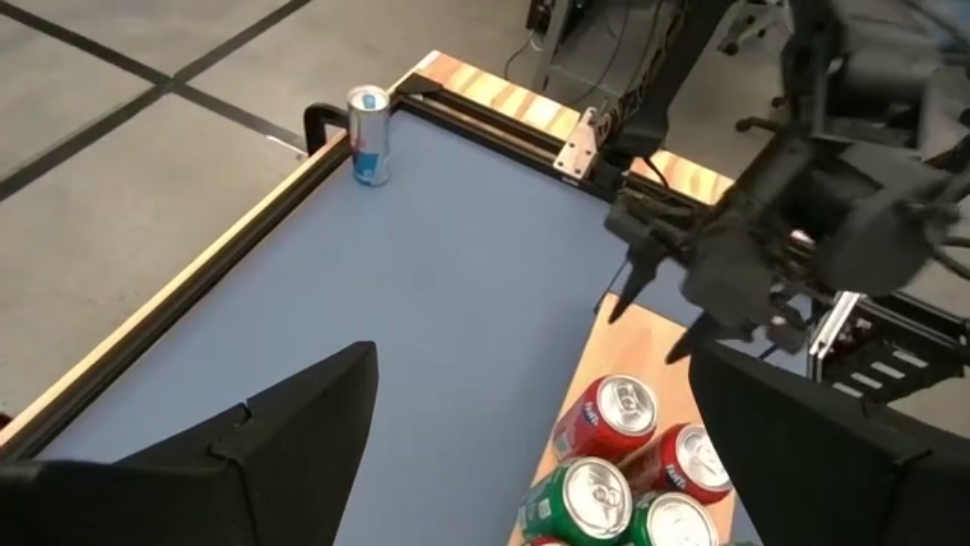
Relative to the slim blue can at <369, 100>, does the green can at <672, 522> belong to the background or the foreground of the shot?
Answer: the foreground
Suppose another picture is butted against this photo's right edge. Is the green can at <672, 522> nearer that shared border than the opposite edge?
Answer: yes
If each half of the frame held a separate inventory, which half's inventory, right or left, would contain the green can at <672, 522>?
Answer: right
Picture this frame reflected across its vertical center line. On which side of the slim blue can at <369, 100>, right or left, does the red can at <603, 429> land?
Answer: left
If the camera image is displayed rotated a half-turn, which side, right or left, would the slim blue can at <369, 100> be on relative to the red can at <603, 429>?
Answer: right
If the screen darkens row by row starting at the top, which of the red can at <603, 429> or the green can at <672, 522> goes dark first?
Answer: the red can
